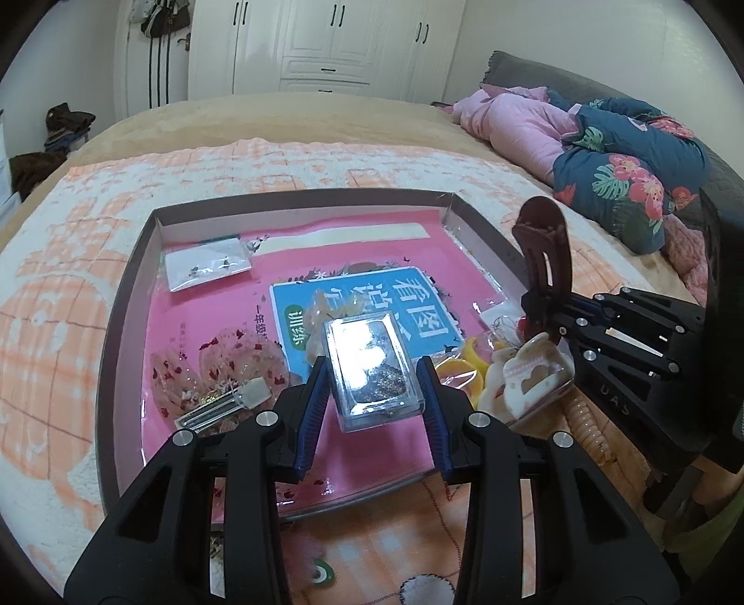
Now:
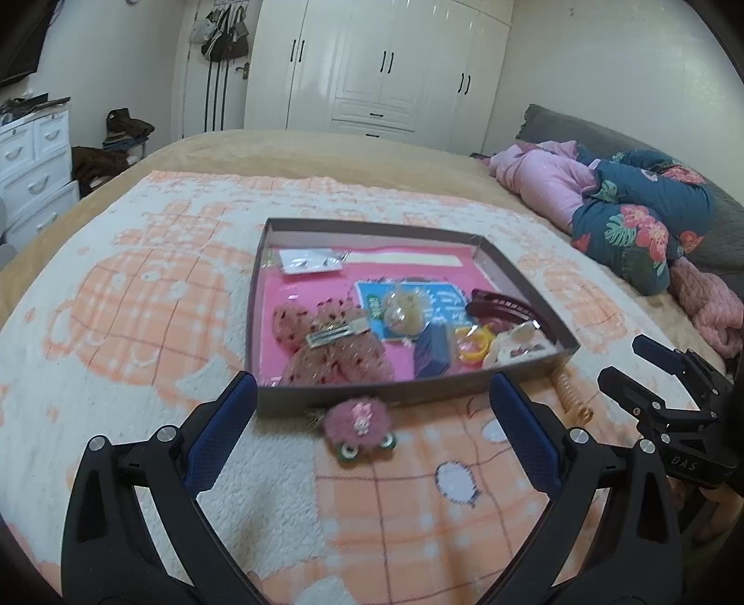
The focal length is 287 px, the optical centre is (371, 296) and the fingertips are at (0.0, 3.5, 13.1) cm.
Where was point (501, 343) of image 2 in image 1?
[505, 374]
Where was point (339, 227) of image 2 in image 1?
[255, 204]
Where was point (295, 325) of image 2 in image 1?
[165, 396]
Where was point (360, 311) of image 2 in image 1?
[261, 353]
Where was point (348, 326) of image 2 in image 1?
[236, 393]
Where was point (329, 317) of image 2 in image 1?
[210, 377]
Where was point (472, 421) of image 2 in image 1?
[453, 504]
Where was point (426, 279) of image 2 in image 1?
[377, 265]
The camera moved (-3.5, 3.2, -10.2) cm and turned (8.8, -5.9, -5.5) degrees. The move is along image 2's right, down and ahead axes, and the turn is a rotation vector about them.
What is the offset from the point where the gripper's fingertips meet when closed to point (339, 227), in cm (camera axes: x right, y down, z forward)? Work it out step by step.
In image 1: (255, 204)
Lens distortion: too large to triangulate
Depth by eye ≈ 34.0 cm
Right of the camera ≈ -3.9 cm
Down from the camera ≈ -8.4 cm
From the fingertips = (right, down, depth) - fingertips = (-3.9, -8.4, 34.0) - (0.0, 3.5, 13.1) = (-3.9, -11.9, 20.9) cm
If I closed now, would that point be between the fingertips? no
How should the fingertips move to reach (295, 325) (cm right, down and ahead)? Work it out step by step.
In image 1: (165, 396)
Lens distortion: too large to triangulate
Depth by eye ≈ 20.9 cm
Right of the camera ≈ -5.7 cm
Down from the camera ≈ 2.2 cm
From the fingertips = (right, down, depth) - fingertips = (-5.7, 2.2, 20.9) - (0.0, 3.5, 13.1) = (-5.7, -1.3, 7.8) cm
If I closed now, would that point be between the fingertips? no
